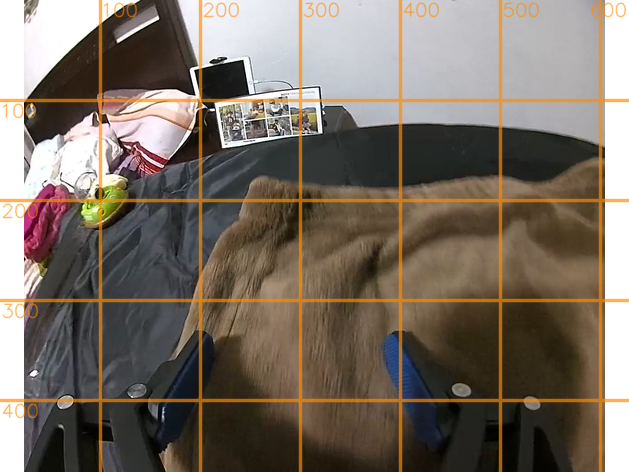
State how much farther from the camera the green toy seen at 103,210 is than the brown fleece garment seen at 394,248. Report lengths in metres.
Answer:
~0.110 meters
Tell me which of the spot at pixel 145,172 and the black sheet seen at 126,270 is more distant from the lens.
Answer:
the spot at pixel 145,172
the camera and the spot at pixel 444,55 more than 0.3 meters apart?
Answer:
yes
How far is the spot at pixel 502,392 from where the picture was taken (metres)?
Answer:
~0.086 meters
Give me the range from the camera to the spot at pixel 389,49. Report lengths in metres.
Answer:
~0.675 meters
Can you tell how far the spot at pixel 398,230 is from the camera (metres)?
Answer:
~0.156 meters
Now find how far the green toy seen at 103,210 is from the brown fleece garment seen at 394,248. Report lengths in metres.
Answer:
~0.317 meters
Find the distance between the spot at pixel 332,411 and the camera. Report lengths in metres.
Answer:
~0.093 meters
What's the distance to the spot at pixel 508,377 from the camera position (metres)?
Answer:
~0.089 meters
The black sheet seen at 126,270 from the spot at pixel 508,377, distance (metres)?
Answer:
~0.303 meters
